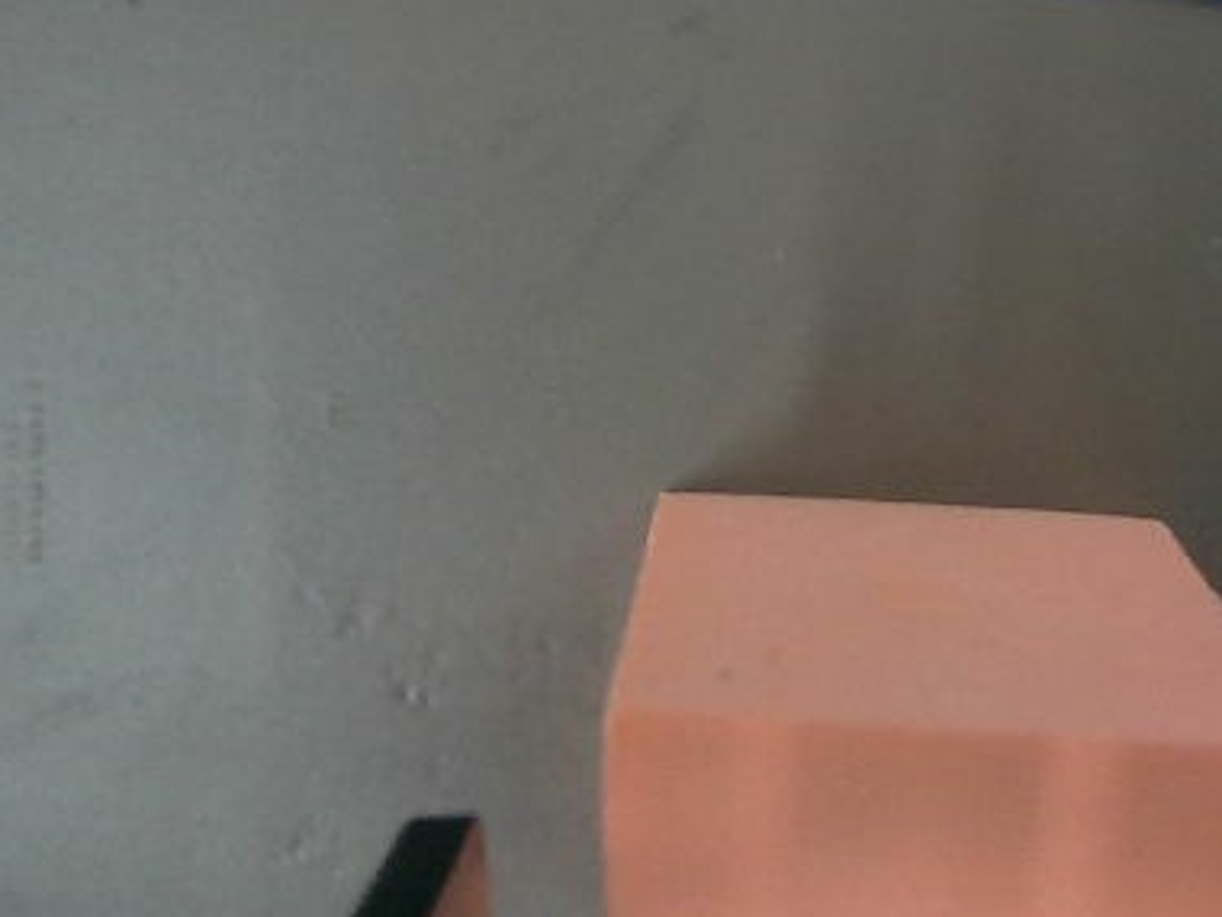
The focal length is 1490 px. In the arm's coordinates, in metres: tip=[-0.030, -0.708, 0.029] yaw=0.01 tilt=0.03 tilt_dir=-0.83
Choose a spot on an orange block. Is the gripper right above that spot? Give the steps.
Orange block: pixel (966, 783)
Going straight down, the gripper lands at: (931, 842)
Error right in the picture ≈ 0.001 m
Error up in the picture ≈ 0.022 m
Picture right, in the arm's axes = (cos(yaw), sin(yaw)) = (cos(0.01), sin(0.01)) = (1.000, 0.010)
Picture up, in the arm's axes = (-sin(yaw), cos(yaw)) = (-0.010, 1.000)
Move = error right × picture right + error up × picture up = 0.001 × (1.000, 0.010) + 0.022 × (-0.010, 1.000) = (0.001, 0.022) m
Target = tip + move = (-0.030, -0.708) + (0.001, 0.022) = (-0.029, -0.686) m
Length of the move = √(0.001² + 0.022²) = 0.022 m
Lined up (within 0.02 m)? 0.022 ≥ 0.02, so no
